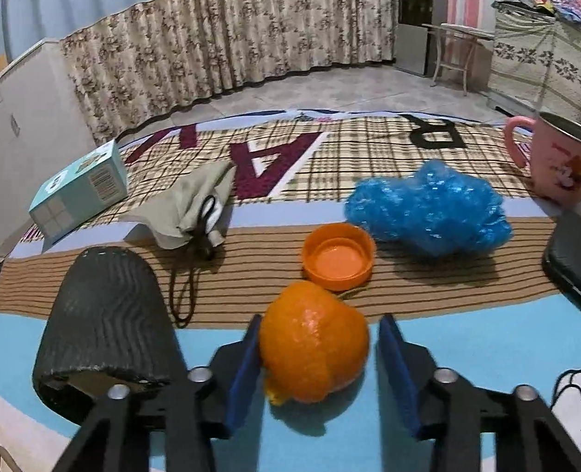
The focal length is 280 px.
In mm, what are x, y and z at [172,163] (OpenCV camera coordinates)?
(-124, -76, 275)

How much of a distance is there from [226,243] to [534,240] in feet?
0.717

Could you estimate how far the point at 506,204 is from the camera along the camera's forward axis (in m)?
0.179

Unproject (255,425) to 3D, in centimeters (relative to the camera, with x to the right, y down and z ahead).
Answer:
(-1.8, 8.1, 10.4)

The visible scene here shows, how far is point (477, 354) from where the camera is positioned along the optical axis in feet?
0.355

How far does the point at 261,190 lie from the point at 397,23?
2.882 meters

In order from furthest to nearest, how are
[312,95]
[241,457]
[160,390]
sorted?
[312,95] → [241,457] → [160,390]

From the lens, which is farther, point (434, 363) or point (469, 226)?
point (469, 226)

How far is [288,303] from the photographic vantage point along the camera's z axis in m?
0.100

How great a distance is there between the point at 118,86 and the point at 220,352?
219.9 centimetres

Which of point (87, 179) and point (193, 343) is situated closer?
point (193, 343)

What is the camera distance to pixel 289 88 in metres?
1.954

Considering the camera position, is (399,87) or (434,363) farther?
(399,87)

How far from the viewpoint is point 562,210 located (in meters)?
0.166

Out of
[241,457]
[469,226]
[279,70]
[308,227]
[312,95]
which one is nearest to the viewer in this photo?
[241,457]

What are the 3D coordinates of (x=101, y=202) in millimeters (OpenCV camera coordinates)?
(-187, -35, 235)

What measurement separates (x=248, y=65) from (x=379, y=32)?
133.4cm

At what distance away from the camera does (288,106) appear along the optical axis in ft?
5.456

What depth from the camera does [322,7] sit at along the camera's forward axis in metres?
1.845

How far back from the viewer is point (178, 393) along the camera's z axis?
0.066m

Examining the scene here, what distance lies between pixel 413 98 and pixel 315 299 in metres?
2.019

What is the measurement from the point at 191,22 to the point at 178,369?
7.248 feet

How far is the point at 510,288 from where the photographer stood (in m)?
0.131
